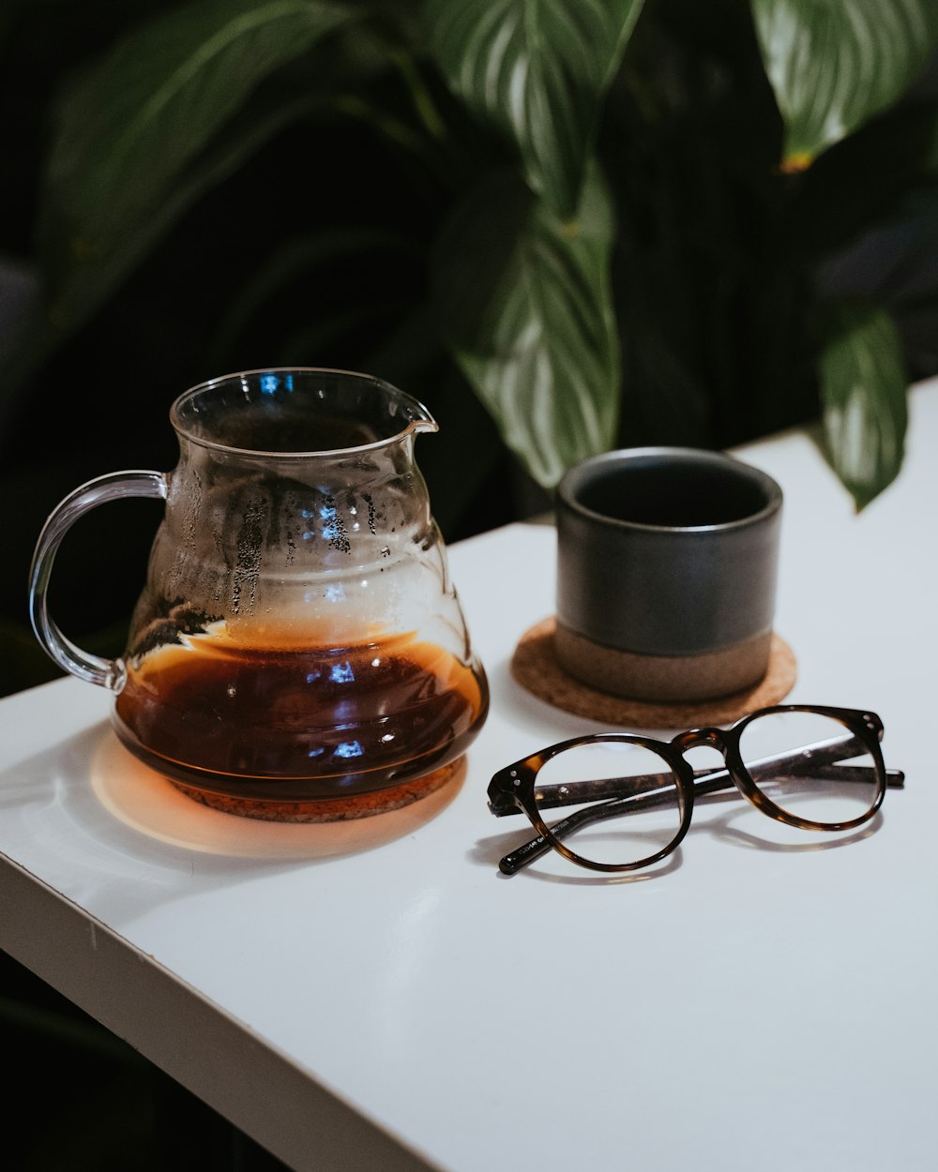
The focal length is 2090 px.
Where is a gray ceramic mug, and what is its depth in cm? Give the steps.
Position in the image: (667, 572)
Endpoints: (660, 698), (672, 448)
Apparent span = sqrt((672 - 660)**2 + (698 - 448)**2) = 250 px
Real span ~ 9.0 cm
Depth = focal length * real span / apparent span = 2090 * 9.0 / 250 = 75.2 cm
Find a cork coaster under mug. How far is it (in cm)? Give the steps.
Position in the image: (638, 712)
Endpoints: (511, 674), (781, 699)
Apparent span = sqrt((781 - 511)**2 + (699 - 674)**2) = 271 px
Real span ~ 9.9 cm
Depth = focal length * real span / apparent span = 2090 * 9.9 / 271 = 76.4 cm
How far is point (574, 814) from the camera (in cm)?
68.1
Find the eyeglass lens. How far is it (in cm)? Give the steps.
Position in the image: (632, 814)
Endpoints: (538, 772), (679, 826)
Apparent span = sqrt((679 - 538)**2 + (826 - 772)**2) = 151 px
Real span ~ 5.0 cm
Depth = focal length * real span / apparent span = 2090 * 5.0 / 151 = 69.2 cm
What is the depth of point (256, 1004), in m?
0.603
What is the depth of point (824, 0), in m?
1.017
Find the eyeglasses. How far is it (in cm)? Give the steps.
Position in the image: (665, 782)
Endpoints: (496, 814), (880, 754)
Apparent span = sqrt((880 - 496)**2 + (814 - 754)**2) = 389 px
Real span ~ 13.0 cm
Depth = focal length * real span / apparent span = 2090 * 13.0 / 389 = 69.8 cm
